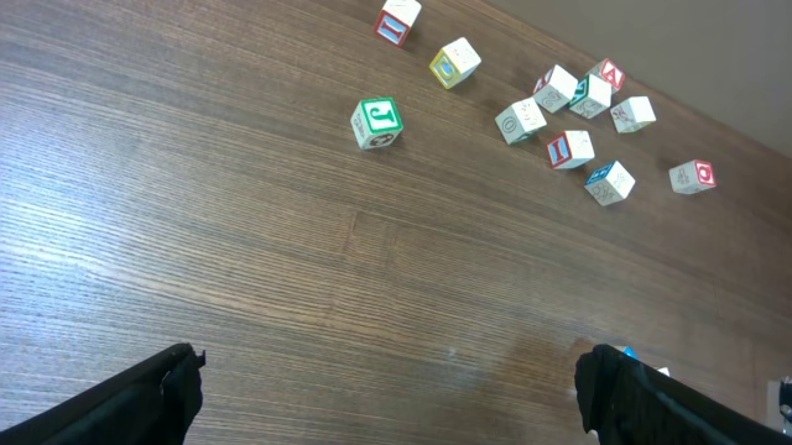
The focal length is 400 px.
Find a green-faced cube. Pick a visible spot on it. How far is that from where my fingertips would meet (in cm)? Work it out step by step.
Where the fingertips would meet: at (392, 365), depth ~ 9.5 cm
Green-faced cube: at (378, 127), depth ~ 31.7 cm
Forward = object depth - fingertip depth = 31.7 - 9.5 = 22.2 cm
Right of the fingertips ~ -1.4 cm
Down from the fingertips ~ -10.9 cm
Straight-line distance = sqrt(forward**2 + right**2 + down**2) = sqrt(22.2**2 + (-1.4)**2 + (-10.9)**2) = 24.8 cm
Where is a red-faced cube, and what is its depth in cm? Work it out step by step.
Pixel: (691, 174)
Edges: (688, 162), (696, 191)
Apparent size = sqrt((696 - 688)**2 + (191 - 162)**2) = 30 px
Physical size ~ 3.6 cm
Depth = focal length * physical size / apparent size = 400 * 3.6 / 30 = 48.0 cm
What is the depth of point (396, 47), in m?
0.382
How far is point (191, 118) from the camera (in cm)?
29.7
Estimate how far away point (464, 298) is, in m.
0.339
